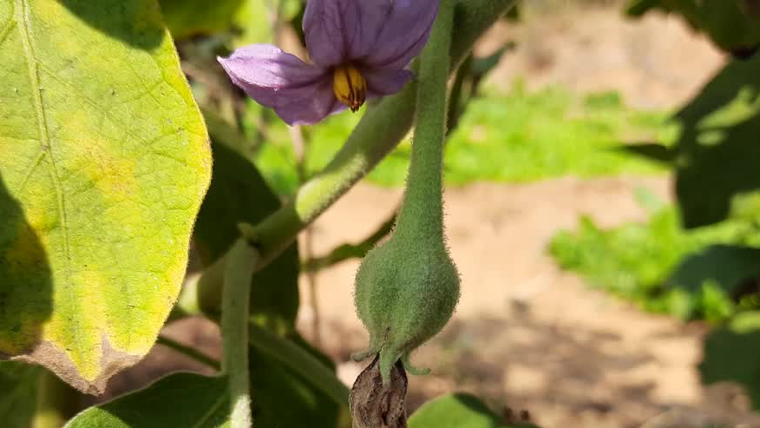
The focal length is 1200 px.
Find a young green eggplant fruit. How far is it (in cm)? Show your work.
Position in the image: (407, 292)
Endpoints: (384, 383), (429, 209)
Apparent size = √((429 − 384)² + (383 − 209)²) = 180 px
Real size ≈ 2.8 cm
Distance from the camera = focal length × real size / apparent size = 1200 × 2.8 / 180 = 18.7 cm
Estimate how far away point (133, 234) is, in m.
0.18
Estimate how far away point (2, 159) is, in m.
0.18
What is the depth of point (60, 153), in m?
0.18
